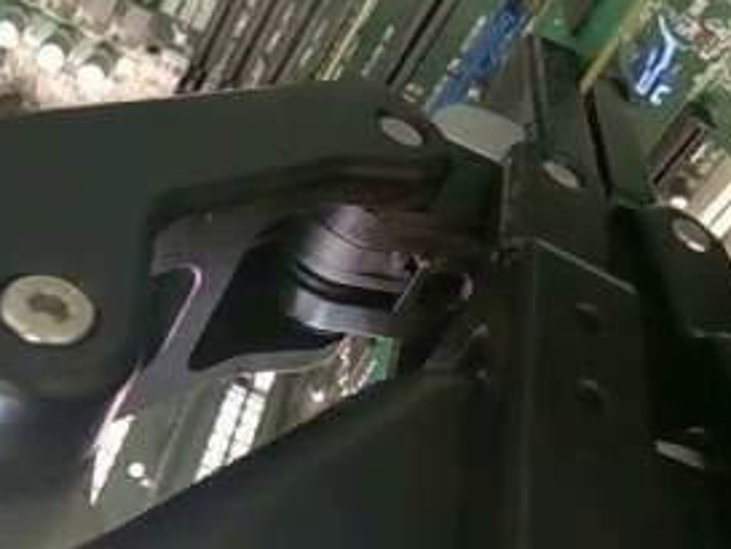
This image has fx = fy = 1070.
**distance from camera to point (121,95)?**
0.324 m

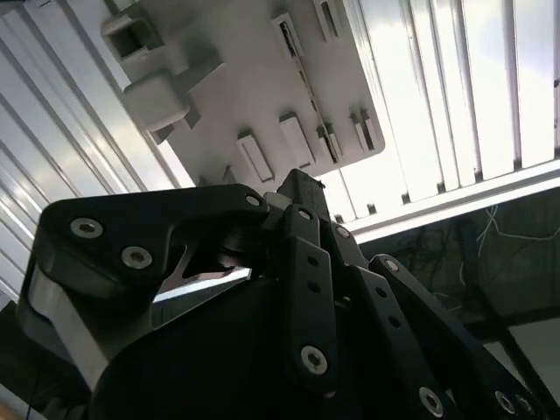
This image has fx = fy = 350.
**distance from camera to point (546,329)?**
1.518 m

